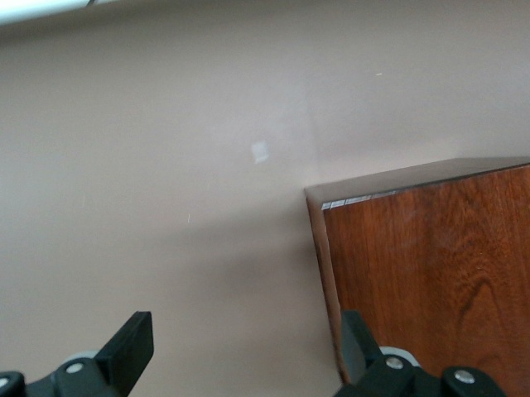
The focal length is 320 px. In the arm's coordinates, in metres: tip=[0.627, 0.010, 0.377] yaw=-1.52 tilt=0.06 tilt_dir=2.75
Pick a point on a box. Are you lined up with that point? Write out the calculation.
Box: pixel (430, 272)
Where the gripper would land: (267, 206)
Gap right in the picture ≈ 0.178 m
Gap up in the picture ≈ -0.041 m
Picture right, in the arm's axes = (cos(yaw), sin(yaw)) = (cos(-1.52), sin(-1.52)) = (0.051, -0.999)
Picture up, in the arm's axes = (-sin(yaw), cos(yaw)) = (0.999, 0.051)
Move = gap right × picture right + gap up × picture up = 0.178 × (0.051, -0.999) + (-0.041) × (0.999, 0.051) = (-0.032, -0.180) m
Target = tip + move = (0.627, 0.010) + (-0.032, -0.180) = (0.595, -0.170) m
Length of the move = √((-0.032)² + (-0.180)²) = 0.183 m
Lined up (within 0.02 m)? 0.183 ≥ 0.02, so no
